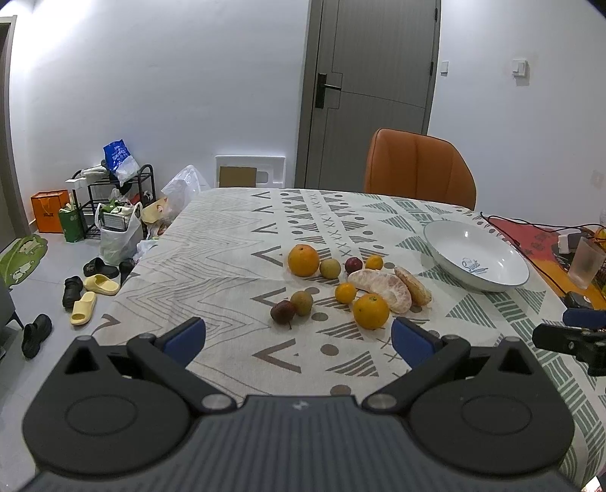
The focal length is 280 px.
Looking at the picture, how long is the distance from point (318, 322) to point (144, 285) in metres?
0.217

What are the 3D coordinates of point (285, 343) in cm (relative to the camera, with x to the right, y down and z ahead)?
(-1.4, 8.9, 26.7)

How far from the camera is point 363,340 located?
27.9 centimetres

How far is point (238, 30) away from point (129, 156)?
1102 mm

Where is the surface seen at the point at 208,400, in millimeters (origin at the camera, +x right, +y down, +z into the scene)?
(-22, 36, 59)

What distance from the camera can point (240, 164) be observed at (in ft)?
5.723

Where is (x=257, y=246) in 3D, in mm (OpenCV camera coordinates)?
(-63, -10, 413)

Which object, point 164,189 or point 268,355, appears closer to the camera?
point 268,355

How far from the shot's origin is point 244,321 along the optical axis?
0.942 ft

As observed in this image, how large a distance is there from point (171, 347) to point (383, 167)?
86.5cm

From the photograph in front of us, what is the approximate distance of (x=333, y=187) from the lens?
190.1 centimetres

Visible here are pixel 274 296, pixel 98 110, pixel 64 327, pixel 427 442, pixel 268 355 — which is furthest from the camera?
pixel 98 110

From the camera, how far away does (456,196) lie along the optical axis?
0.920 m

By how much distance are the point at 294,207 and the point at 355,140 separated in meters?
1.403

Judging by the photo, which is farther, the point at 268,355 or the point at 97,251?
the point at 97,251

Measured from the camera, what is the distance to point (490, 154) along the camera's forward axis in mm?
1119

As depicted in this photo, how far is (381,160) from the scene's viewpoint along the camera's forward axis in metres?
0.836

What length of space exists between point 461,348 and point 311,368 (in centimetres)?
18.5

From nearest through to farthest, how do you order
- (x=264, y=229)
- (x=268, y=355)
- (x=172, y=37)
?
(x=268, y=355) < (x=264, y=229) < (x=172, y=37)

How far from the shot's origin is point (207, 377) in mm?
220

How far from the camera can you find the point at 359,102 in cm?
161.4

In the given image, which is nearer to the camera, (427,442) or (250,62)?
(427,442)

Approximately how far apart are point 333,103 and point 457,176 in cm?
103.9
